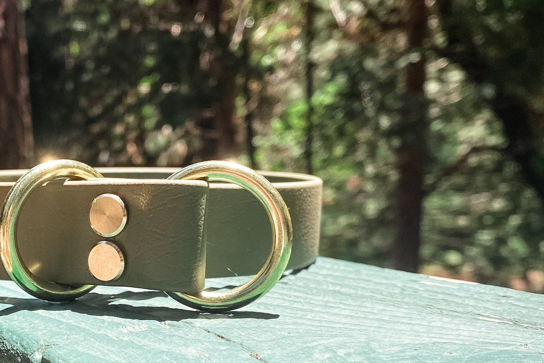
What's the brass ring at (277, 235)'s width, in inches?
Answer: Roughly 1.4 inches.
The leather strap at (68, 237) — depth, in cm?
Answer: Roughly 27.1 centimeters.
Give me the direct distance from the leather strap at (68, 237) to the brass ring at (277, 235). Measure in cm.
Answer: Roughly 5.2 centimeters.
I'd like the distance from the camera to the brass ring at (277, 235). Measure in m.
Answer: Roughly 0.265 meters.
